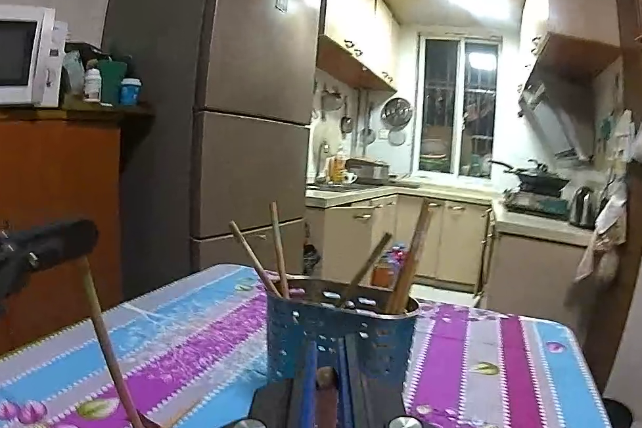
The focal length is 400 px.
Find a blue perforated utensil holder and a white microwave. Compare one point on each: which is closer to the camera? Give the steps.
Blue perforated utensil holder: pixel (312, 313), depth: about 36.6 cm
White microwave: pixel (13, 41), depth: about 60.5 cm
Depths: 36.6 < 60.5
Closer: blue perforated utensil holder
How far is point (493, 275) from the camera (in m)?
1.667
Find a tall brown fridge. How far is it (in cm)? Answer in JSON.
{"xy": [213, 20], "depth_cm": 91.0}
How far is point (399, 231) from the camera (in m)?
3.274
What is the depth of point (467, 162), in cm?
351.1
